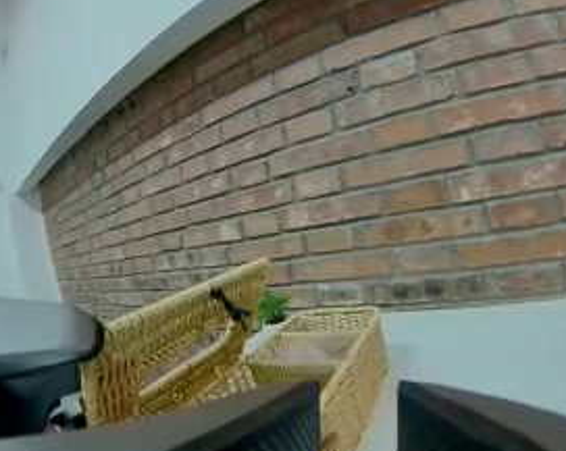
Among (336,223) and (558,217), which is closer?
(558,217)

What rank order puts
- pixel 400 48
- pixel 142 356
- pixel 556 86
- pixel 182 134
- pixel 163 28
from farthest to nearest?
1. pixel 182 134
2. pixel 163 28
3. pixel 400 48
4. pixel 556 86
5. pixel 142 356

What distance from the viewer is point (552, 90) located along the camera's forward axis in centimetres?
33.8

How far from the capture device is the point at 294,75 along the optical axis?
602 millimetres

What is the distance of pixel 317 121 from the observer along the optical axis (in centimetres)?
58.6

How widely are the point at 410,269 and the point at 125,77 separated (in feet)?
2.763

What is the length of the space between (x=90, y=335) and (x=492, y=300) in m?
0.533

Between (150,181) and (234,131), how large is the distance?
369mm

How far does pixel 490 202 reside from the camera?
42.4 centimetres

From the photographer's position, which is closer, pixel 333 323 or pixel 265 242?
pixel 333 323

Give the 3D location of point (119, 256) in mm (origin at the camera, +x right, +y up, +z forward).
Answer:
(-597, -111, 1127)

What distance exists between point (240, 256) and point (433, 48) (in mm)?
597

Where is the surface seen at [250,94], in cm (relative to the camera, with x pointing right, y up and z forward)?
(-7.7, 28.6, 67.2)

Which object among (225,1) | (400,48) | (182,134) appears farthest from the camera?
(182,134)

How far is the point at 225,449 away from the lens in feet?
0.218

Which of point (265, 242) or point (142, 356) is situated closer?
point (142, 356)

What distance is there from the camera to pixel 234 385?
30.8cm

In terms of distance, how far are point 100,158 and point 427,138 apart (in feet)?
3.700

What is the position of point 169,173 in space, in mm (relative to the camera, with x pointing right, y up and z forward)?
(-317, 142, 876)

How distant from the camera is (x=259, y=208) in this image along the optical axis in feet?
2.299

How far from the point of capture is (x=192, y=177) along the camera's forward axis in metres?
0.819

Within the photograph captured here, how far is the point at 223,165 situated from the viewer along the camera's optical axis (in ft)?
2.450

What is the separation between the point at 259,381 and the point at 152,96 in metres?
0.857
